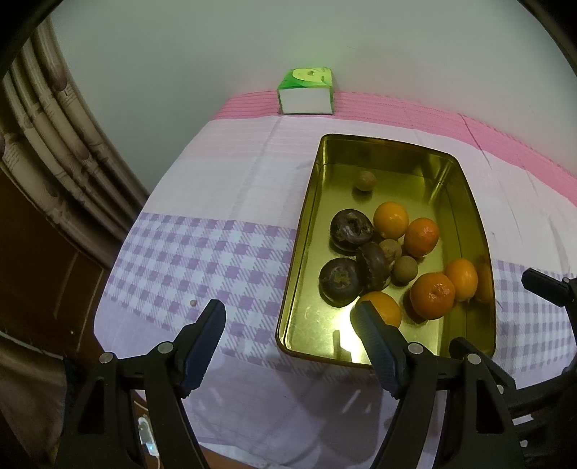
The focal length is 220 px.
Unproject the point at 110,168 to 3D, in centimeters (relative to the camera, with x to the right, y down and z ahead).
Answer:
(-77.7, -32.7, 68.8)

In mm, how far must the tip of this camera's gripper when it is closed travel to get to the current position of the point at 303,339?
63

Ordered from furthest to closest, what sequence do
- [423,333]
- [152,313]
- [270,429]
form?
1. [152,313]
2. [423,333]
3. [270,429]

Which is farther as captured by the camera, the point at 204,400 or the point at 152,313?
the point at 152,313

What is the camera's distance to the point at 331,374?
15.5 centimetres

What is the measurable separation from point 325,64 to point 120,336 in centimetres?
58.7

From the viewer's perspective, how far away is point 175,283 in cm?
21.5

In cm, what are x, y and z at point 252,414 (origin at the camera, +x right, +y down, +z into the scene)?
(-3.0, 14.3, 14.4)

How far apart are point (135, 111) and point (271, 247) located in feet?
2.42

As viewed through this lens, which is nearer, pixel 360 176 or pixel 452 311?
pixel 452 311

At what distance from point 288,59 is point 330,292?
0.48 meters

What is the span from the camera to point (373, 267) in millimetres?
159

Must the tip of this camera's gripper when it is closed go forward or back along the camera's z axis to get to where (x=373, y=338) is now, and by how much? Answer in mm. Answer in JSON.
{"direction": "back", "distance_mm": 45}

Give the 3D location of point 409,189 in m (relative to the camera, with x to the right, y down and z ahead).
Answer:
(0.147, -0.066, 0.238)

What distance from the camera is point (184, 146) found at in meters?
0.65

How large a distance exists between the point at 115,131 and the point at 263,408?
0.99 metres

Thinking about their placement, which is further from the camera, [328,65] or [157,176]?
[157,176]

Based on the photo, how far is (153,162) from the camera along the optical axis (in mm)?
740

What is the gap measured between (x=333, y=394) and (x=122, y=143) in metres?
1.04

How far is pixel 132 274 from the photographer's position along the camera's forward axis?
22.7 centimetres

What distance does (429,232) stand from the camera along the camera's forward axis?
0.17 m

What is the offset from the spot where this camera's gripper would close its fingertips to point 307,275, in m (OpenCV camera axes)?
(0.017, -0.006, 0.070)

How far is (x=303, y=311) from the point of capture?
0.18 metres

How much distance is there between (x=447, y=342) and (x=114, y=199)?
1137 millimetres

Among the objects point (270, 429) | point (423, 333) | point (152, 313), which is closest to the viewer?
point (270, 429)

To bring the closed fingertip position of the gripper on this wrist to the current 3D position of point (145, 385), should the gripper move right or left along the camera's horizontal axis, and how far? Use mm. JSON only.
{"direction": "left", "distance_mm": 46}

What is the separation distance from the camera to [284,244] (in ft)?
0.72
